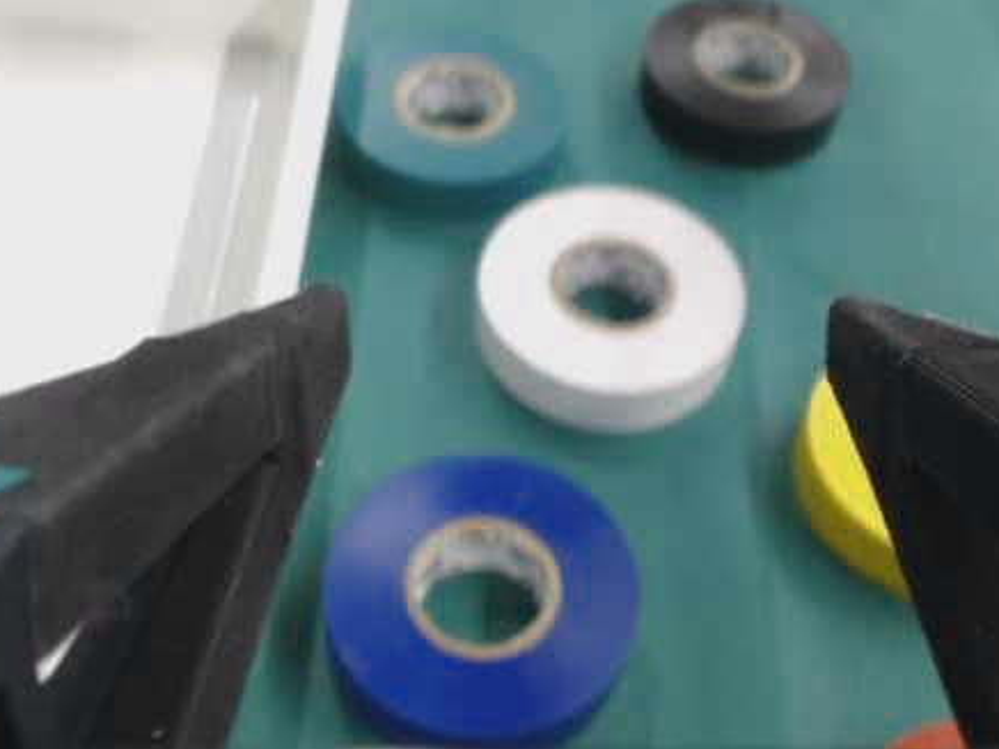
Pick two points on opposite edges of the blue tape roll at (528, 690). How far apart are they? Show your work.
Actual span ≈ 7.3 cm
Edge pixels: (324, 601), (638, 601)
Span in pixels = 638 - 324 = 314 px
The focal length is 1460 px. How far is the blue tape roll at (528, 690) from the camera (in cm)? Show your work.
Distance from the camera = focal length * actual span / span in pixels = 1460 * 7.3 / 314 = 33.9 cm
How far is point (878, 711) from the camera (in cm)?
35.5
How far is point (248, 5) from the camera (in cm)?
48.1
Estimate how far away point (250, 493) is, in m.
0.141
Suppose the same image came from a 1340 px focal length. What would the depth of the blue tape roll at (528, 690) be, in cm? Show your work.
Distance from the camera = focal length * actual span / span in pixels = 1340 * 7.3 / 314 = 31.2 cm
